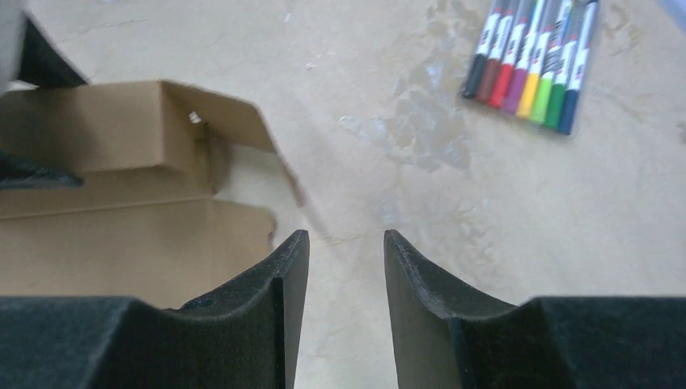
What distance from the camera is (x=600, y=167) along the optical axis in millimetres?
305

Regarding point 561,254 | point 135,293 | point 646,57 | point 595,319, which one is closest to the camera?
point 595,319

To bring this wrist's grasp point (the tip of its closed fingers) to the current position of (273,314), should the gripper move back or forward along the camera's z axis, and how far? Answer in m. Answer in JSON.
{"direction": "back", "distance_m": 0.072}

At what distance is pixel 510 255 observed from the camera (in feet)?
0.935

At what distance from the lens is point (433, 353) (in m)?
0.062

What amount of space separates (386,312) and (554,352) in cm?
24.9

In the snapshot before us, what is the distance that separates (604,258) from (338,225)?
8.81 inches

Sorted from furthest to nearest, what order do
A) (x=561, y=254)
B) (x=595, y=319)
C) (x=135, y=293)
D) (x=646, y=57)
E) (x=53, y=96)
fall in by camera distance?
1. (x=646, y=57)
2. (x=561, y=254)
3. (x=135, y=293)
4. (x=53, y=96)
5. (x=595, y=319)

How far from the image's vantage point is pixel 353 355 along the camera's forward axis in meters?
0.263

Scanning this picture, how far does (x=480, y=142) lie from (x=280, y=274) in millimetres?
254

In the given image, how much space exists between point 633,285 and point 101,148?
1.295ft

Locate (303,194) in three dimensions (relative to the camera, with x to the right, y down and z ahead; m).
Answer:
(-0.037, -0.005, 0.282)

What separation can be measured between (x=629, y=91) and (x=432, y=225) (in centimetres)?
23.0

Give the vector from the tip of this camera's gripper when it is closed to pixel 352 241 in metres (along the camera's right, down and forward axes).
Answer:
(0.004, 0.017, 0.128)

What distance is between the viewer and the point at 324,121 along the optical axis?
294 mm

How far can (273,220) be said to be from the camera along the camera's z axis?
0.907ft

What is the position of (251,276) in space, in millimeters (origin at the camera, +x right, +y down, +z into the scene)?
(-26, 20, 93)

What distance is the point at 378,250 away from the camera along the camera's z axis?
0.278 m

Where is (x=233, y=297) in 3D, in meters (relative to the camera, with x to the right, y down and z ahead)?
(-0.026, 0.021, 0.078)

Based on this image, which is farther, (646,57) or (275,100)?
(646,57)

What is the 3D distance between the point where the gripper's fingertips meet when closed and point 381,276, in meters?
0.135

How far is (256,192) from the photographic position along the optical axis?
28.0cm

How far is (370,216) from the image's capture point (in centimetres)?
28.3

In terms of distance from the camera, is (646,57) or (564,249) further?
(646,57)

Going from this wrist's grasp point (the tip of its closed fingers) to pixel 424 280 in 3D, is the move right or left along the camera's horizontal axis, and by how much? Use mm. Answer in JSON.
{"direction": "right", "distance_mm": 21}

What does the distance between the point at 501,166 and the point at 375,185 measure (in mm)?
110

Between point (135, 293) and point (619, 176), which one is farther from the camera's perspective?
point (619, 176)
